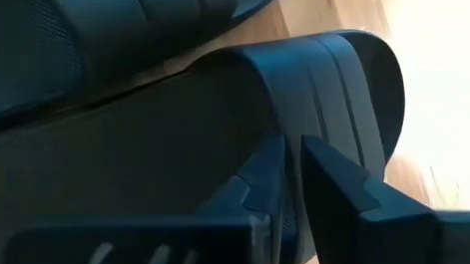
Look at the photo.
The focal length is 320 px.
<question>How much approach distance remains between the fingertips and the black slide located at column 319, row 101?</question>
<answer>1.6 cm</answer>
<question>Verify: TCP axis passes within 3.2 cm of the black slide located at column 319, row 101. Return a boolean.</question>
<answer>True</answer>
